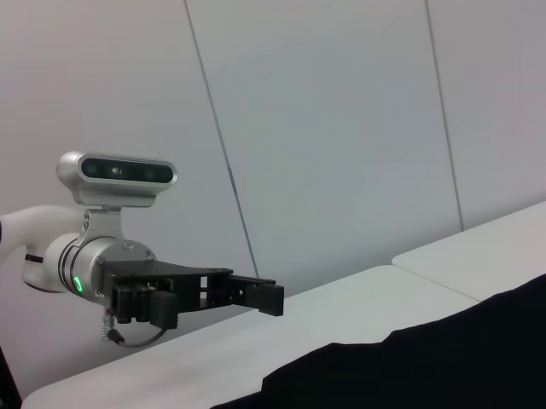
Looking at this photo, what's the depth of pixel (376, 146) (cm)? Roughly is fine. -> 93 centimetres
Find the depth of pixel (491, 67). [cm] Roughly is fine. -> 95 centimetres
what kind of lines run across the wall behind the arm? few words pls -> thin, dark panel seams
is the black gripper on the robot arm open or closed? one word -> Open
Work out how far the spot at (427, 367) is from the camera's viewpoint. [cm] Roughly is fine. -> 55 centimetres
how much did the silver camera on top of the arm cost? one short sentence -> Can't tell its price from a photo.
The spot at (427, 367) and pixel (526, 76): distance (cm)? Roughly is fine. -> 66 centimetres
